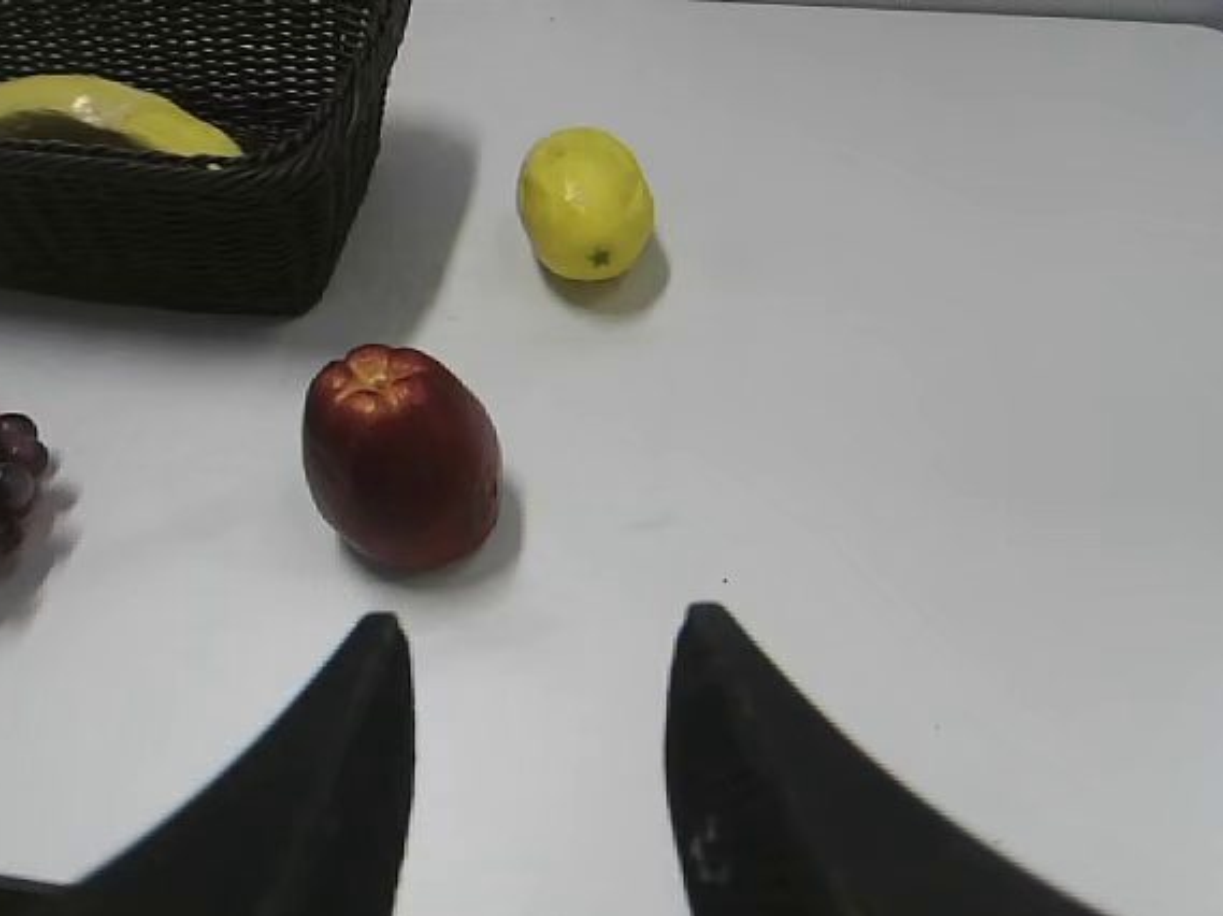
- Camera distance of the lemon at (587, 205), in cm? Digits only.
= 46.8
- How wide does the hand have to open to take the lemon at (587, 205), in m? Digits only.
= 0.060
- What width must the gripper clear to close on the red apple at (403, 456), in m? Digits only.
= 0.071
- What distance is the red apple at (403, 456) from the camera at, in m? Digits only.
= 0.360
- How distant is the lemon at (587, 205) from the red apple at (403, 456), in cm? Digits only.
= 17.0
